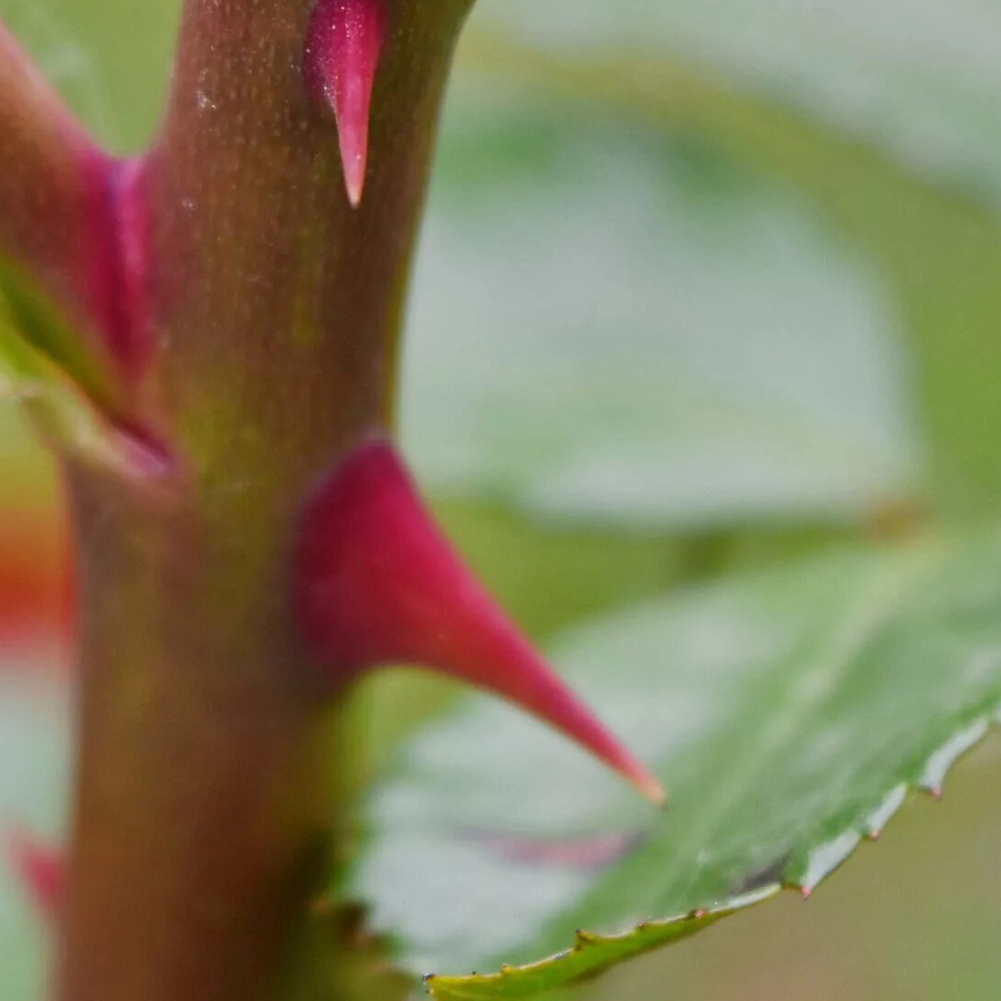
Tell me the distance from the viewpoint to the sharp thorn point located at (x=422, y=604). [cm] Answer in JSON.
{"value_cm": 8.0}
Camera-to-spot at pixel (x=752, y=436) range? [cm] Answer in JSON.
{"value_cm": 12.5}
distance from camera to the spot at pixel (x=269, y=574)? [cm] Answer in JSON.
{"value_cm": 8.1}
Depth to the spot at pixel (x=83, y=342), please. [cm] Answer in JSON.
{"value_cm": 8.0}
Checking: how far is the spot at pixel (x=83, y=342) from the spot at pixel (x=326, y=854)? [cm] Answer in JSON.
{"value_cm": 1.7}
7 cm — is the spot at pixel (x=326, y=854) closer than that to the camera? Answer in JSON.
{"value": false}
